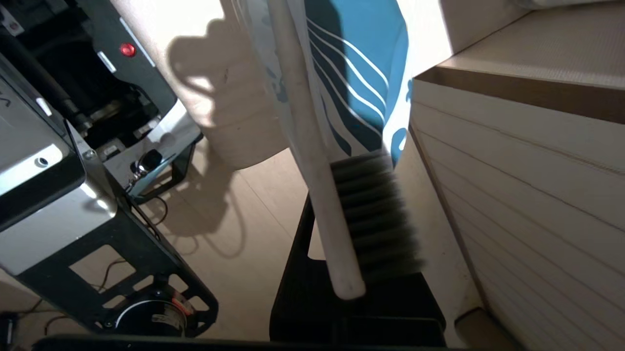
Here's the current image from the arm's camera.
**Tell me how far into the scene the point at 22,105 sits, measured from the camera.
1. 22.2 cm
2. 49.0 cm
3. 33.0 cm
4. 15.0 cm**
3.

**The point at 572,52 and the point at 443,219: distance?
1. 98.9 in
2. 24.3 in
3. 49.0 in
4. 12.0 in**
3.

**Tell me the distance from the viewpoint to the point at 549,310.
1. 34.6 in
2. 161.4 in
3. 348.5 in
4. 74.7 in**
1.

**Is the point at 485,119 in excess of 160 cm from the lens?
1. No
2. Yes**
1.

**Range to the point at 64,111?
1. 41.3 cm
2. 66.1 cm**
1.

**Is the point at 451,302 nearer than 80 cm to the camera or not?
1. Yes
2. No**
2.

